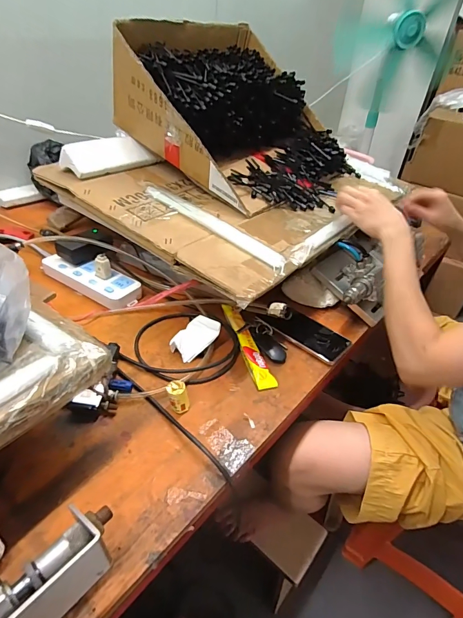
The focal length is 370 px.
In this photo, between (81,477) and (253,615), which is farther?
(253,615)

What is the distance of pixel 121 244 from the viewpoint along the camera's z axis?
0.785 metres

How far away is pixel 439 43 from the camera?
1887mm

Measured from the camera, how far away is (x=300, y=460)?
1.876 ft

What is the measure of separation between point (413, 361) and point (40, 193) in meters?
0.953

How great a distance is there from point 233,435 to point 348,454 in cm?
20.6

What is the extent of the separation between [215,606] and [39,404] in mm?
864

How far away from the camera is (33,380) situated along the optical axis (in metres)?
0.342

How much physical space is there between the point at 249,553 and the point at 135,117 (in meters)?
1.095

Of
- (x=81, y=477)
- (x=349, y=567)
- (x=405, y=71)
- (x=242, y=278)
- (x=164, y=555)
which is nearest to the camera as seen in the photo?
(x=164, y=555)

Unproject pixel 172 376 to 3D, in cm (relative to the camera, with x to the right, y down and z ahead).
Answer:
(-8.8, 10.0, 54.4)

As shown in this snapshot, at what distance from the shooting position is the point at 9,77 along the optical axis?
35.14 inches

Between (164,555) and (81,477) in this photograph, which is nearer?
(164,555)

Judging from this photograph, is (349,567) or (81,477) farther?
(349,567)

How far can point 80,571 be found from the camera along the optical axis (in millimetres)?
290

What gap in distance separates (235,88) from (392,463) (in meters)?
0.738

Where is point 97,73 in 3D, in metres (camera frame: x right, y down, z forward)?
(-0.382, -0.671, 1.047)

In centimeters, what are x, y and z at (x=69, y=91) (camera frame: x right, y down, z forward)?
(-45.1, -60.4, 102.1)

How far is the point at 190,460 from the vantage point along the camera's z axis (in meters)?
0.446

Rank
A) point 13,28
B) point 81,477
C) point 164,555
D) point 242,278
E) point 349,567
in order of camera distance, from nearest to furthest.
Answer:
point 164,555 < point 81,477 < point 242,278 < point 13,28 < point 349,567

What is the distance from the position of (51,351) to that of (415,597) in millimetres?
1101

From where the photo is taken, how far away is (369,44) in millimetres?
2097

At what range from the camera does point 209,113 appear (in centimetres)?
69.7
